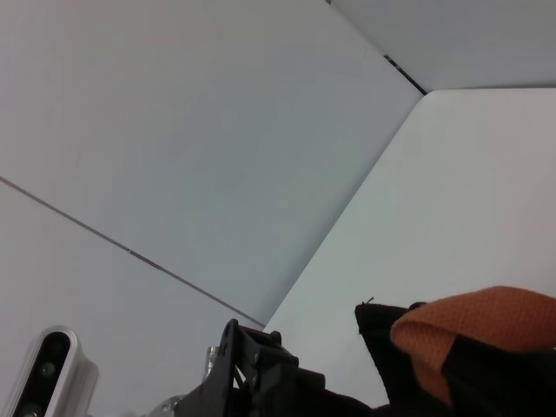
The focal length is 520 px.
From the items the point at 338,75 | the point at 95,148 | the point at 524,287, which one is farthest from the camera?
the point at 338,75

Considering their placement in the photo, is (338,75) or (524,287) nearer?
(524,287)

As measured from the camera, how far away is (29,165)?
0.579 metres

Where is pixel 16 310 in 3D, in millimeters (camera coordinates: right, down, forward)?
(-307, 116, 609)

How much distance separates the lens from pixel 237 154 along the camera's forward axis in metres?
0.657

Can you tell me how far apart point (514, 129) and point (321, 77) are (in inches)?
9.64

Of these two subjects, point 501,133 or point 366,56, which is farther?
point 366,56

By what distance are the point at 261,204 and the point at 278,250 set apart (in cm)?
7.1

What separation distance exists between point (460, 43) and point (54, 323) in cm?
55.7

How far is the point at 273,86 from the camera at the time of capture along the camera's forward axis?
0.652m

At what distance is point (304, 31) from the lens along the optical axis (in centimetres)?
64.8

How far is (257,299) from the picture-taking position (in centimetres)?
71.7

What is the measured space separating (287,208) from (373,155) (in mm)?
142

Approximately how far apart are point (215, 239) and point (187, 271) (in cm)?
5.4

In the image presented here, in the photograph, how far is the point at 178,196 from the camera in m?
0.645

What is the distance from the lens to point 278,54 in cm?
64.4

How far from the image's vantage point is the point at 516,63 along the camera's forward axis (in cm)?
53.7

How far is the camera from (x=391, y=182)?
66.2cm

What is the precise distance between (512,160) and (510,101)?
0.089 meters

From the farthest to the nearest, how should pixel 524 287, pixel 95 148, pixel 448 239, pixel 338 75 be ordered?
1. pixel 338 75
2. pixel 95 148
3. pixel 448 239
4. pixel 524 287

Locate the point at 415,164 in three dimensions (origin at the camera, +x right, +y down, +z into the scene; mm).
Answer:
(161, -55, 642)

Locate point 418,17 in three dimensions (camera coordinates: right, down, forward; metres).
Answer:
(0.144, -0.205, 0.567)

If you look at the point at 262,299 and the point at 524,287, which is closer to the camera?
the point at 524,287
